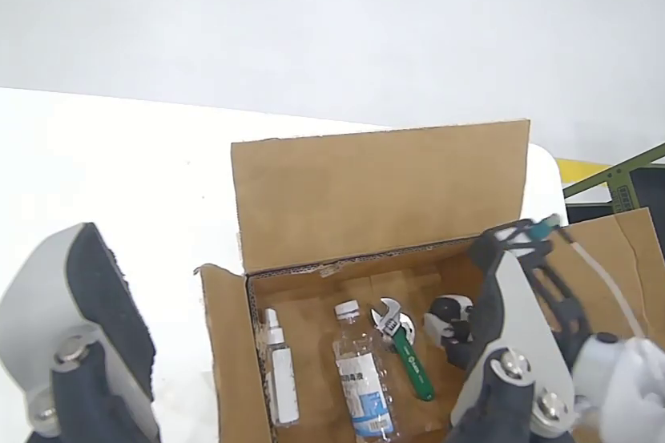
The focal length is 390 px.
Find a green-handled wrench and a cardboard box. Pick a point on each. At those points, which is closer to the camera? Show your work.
Green-handled wrench: at (392, 324), depth ≈ 51.5 cm
Cardboard box: at (368, 215), depth ≈ 36.5 cm
Compare the depths: 36.5 < 51.5
Closer: cardboard box
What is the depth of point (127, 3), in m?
1.27
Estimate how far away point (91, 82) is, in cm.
117.7
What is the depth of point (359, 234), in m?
0.37
